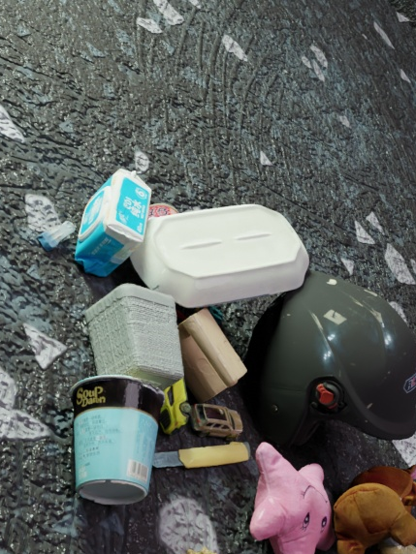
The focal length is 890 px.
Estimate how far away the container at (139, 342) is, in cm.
110.3
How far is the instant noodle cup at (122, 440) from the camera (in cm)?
99.2
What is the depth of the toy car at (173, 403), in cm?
113.2
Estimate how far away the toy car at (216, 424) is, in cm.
118.7
